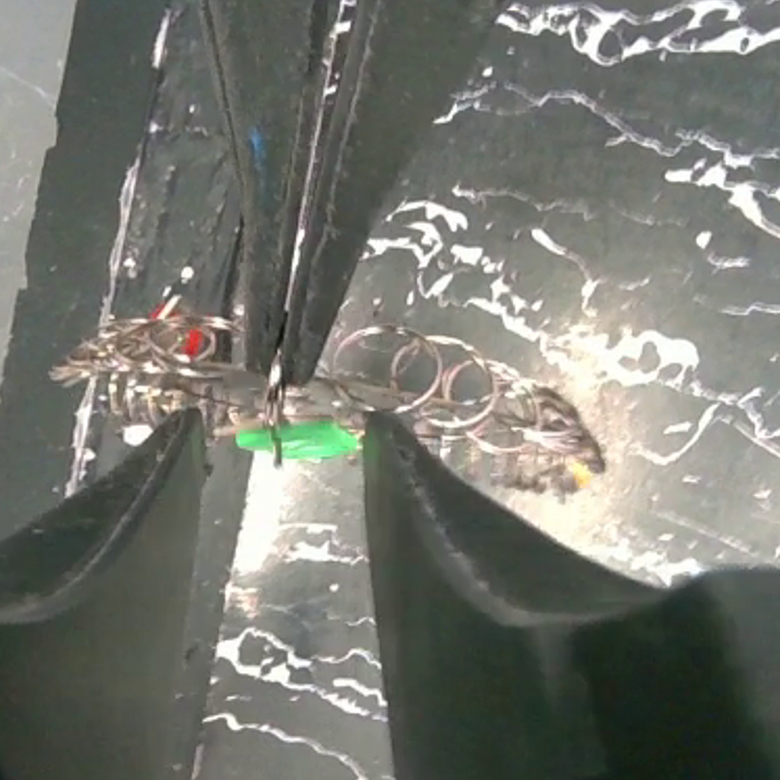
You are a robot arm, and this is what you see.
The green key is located 2 cm from the end effector's fingertips.
